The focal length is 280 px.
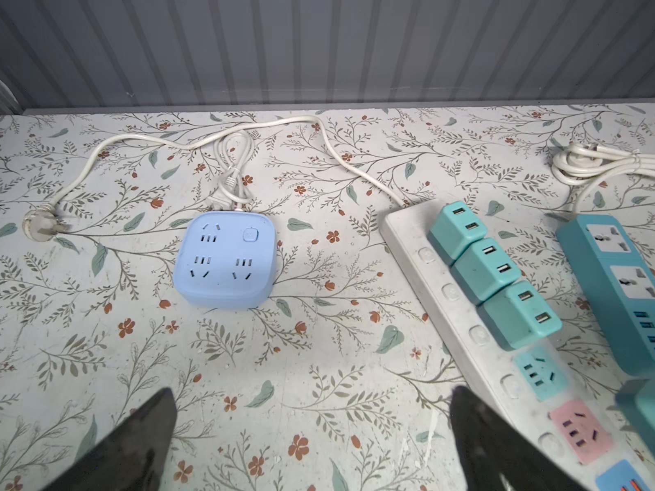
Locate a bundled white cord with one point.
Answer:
(619,164)

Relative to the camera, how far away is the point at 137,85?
0.444 m

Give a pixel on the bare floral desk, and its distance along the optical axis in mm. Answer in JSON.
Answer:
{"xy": [46, 340], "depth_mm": 254}

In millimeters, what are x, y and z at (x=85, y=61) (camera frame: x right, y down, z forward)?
(-376, -267, 407)

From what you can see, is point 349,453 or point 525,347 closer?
point 349,453

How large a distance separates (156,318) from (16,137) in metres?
0.379

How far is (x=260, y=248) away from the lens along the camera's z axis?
0.287 metres

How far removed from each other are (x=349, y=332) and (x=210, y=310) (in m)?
0.145

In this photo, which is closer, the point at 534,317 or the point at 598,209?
the point at 534,317

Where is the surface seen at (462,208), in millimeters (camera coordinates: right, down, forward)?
(128, -33, 271)

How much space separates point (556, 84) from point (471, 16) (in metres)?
0.231

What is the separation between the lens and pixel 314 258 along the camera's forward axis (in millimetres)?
319

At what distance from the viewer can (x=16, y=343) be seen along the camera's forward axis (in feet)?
0.820

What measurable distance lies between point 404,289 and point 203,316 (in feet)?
0.702

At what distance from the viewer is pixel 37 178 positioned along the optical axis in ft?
1.148

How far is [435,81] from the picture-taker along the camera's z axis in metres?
0.494

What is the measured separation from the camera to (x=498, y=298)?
0.787ft

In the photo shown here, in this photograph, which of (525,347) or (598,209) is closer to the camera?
(525,347)

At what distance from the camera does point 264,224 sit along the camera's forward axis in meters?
0.303

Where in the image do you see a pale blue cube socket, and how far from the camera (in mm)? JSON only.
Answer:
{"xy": [224, 259], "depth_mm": 277}
